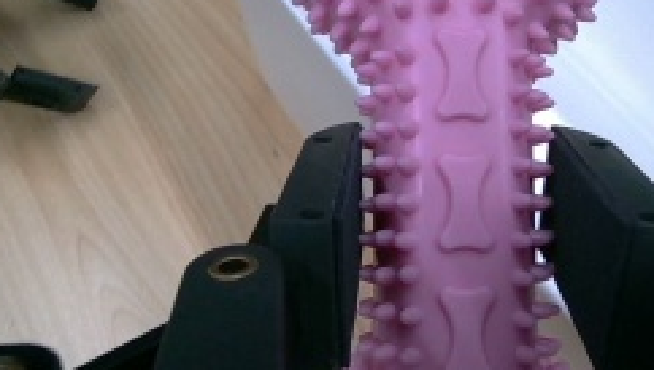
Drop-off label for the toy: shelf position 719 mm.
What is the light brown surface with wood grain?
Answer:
A wooden or wood-look surface.
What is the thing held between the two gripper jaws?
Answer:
A pink spiky bone-shaped toy.
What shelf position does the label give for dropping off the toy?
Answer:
The label gives a shelf position of 719 mm.
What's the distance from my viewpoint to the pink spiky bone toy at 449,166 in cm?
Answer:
approximately 9.2 centimeters
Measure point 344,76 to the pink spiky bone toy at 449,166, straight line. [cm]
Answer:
approximately 9.1 centimeters
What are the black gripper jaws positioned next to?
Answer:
The black jaws are on either side of the pink spiky toy.
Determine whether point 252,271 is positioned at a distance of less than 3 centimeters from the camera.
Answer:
no
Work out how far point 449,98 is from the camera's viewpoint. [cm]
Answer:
approximately 9.3 centimeters
